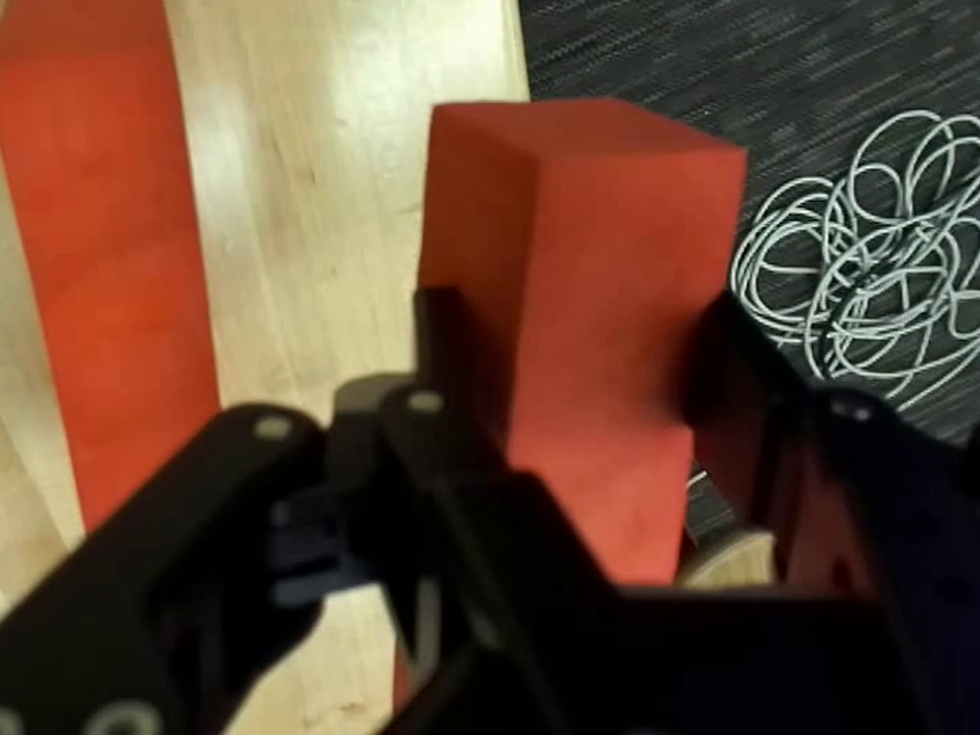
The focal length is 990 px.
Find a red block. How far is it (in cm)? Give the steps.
Pixel: (605, 301)
Opposite edges: (418, 306), (690, 354)
Size in pixels = sqrt((690 - 418)**2 + (354 - 306)**2) = 276 px
Actual size ~ 4.4 cm
Distance from the camera = focal length * actual size / size in pixels = 990 * 4.4 / 276 = 15.8 cm
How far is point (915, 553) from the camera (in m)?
0.091
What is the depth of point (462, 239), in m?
0.162
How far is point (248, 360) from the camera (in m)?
0.319
